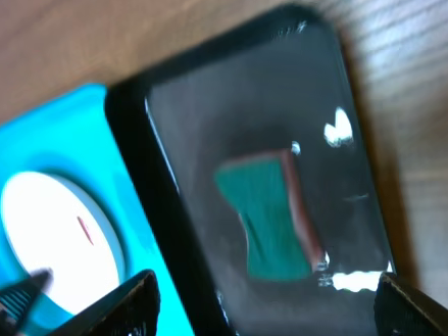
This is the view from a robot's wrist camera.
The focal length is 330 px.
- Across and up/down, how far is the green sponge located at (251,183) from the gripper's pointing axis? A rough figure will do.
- Left by 0.01 meters, down by 0.05 meters
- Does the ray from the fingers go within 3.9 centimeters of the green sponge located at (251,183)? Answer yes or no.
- No
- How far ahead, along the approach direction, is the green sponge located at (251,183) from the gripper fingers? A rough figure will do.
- Roughly 0.17 meters
